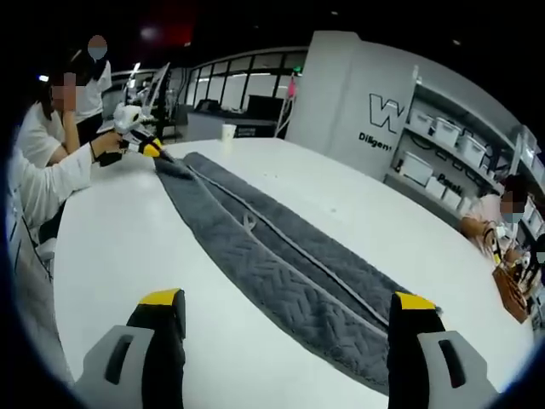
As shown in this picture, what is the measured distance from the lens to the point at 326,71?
6.668ft

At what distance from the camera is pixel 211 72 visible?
4.23 metres

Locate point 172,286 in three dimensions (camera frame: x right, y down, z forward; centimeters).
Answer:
(-13.7, 9.2, 17.9)

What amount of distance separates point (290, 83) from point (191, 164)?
2.60 metres

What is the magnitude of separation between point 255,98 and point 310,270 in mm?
4092

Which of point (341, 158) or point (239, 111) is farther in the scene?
point (239, 111)

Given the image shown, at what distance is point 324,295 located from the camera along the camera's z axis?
22.0 centimetres

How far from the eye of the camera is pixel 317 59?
2.01 meters

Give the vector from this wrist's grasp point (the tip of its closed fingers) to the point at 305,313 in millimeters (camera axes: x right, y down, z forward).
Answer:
(16, 67, 65)

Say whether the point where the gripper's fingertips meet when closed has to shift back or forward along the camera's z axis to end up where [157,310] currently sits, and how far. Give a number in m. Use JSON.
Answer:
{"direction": "back", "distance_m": 0.060}

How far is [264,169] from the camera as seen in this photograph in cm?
59.3

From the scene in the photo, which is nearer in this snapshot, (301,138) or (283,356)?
(283,356)

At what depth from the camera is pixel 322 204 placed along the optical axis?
46.4 cm

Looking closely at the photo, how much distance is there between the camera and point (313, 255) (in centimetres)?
28.0

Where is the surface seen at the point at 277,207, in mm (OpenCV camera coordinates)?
(-12, -9, 363)

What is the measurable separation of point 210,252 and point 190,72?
7.70 metres

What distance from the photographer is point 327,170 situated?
2.486 ft

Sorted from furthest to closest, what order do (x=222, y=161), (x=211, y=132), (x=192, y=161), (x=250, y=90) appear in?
(x=250, y=90)
(x=211, y=132)
(x=222, y=161)
(x=192, y=161)

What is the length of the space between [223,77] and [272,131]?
11.150 feet

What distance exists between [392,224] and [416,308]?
47.0cm

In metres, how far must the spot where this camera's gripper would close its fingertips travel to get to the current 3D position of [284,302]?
0.09

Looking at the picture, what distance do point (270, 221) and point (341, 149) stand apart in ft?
8.38

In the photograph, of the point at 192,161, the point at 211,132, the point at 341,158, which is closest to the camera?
the point at 192,161

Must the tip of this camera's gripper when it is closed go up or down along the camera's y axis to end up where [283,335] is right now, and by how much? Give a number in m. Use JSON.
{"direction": "down", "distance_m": 0.081}

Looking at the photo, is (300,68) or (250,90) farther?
(250,90)

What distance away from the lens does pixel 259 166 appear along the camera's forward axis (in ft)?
1.97

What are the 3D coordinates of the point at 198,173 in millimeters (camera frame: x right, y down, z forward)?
(-225, -103, 438)
